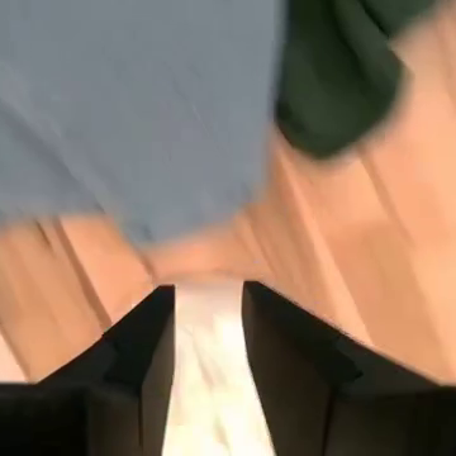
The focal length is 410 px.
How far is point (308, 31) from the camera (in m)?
0.264
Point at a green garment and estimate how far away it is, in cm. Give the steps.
Location: (342, 67)
Opposite edges: (282, 68), (399, 81)
Span in pixels = sqrt((399 - 282)^2 + (81 - 68)^2) = 118 px
Real span ≈ 7.6 cm
Distance = focal length * real span / span in pixels = 410 * 7.6 / 118 = 26.4 cm
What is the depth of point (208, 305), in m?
0.318
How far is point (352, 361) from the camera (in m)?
0.065
